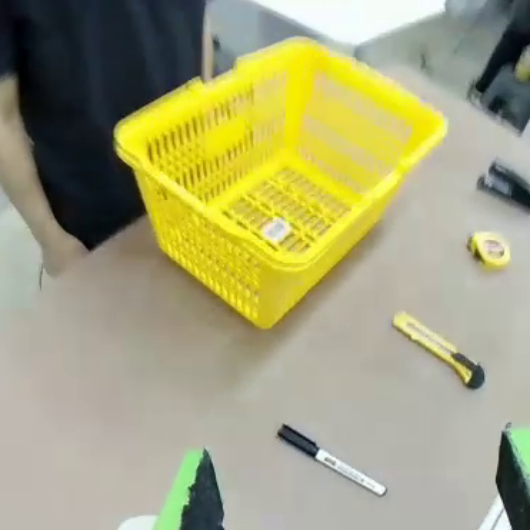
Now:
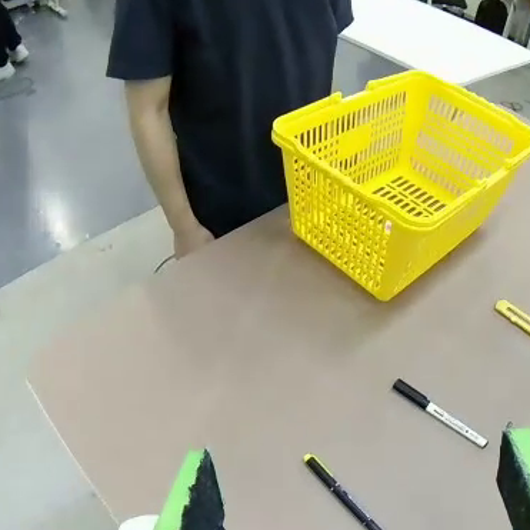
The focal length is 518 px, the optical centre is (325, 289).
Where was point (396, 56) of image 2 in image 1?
[289, 14]
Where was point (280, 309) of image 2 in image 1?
[147, 347]
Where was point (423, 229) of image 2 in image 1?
[297, 268]
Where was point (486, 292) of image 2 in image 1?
[384, 302]
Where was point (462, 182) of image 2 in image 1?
[355, 173]
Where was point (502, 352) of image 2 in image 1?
[401, 377]
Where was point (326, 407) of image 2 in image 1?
hidden
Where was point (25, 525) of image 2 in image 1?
out of view
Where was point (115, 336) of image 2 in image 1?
out of view
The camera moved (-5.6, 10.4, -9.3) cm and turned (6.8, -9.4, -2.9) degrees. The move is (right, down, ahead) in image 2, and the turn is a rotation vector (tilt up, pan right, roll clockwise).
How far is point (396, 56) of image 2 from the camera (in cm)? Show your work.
In image 1: (289, 14)
Lens distortion: too large to triangulate
Depth ≈ 132.4 cm
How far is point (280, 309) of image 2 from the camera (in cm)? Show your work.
In image 1: (147, 347)
Lens distortion: too large to triangulate
Depth ≈ 68.7 cm
